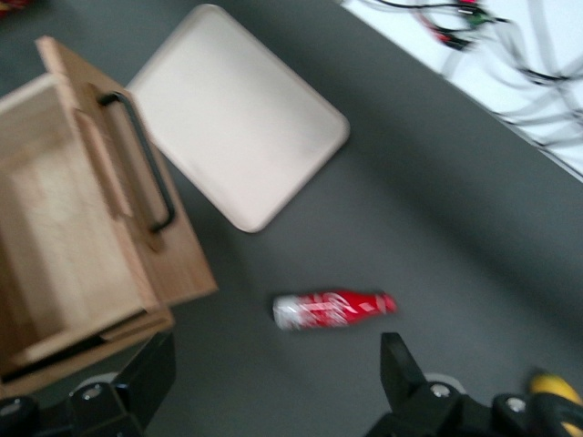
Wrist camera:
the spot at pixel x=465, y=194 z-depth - 58.0 cm
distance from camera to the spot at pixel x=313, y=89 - 62.7 cm
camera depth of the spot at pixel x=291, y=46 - 63.8 cm
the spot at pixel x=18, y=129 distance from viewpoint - 41.6 cm
